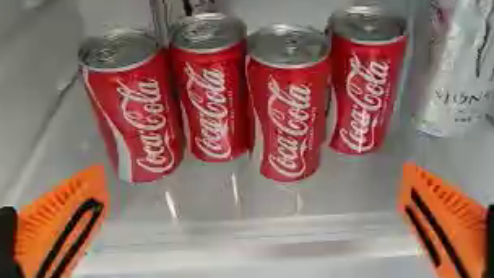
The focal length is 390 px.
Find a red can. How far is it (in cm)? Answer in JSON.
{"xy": [124, 62], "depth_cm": 23.6}
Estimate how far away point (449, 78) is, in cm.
28.0
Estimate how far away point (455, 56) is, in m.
0.269
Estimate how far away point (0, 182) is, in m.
0.280
